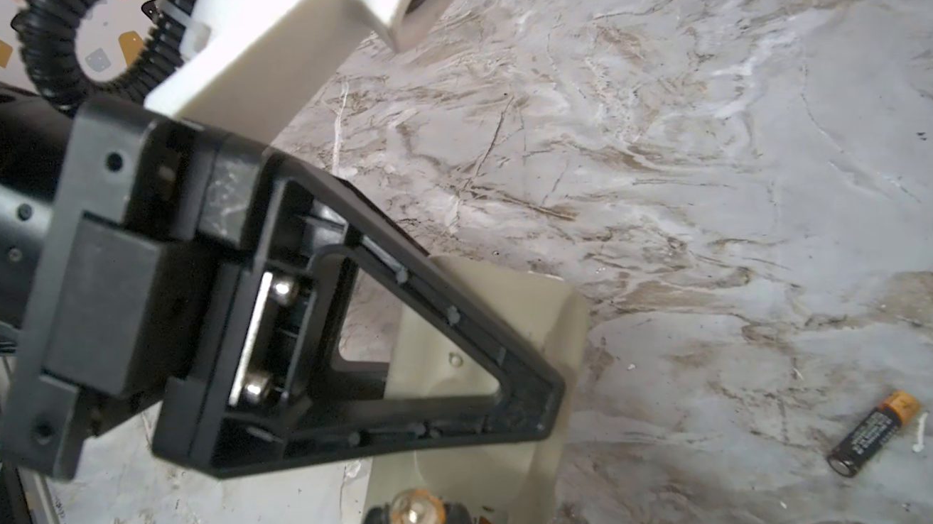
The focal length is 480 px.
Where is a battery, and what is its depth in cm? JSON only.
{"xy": [870, 435], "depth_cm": 19.4}
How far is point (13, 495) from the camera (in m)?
0.283
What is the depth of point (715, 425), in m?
0.219
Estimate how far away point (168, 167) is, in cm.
8.9
